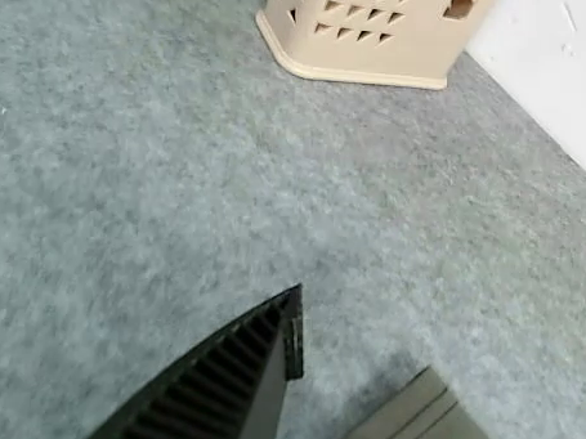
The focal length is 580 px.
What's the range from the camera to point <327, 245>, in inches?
That's 11.0 in.
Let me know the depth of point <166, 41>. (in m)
About 0.327 m.
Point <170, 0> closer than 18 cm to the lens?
no
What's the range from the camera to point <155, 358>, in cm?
Its depth is about 21.1 cm.
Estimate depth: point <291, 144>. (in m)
That's 0.315 m.
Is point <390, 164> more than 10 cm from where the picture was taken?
yes
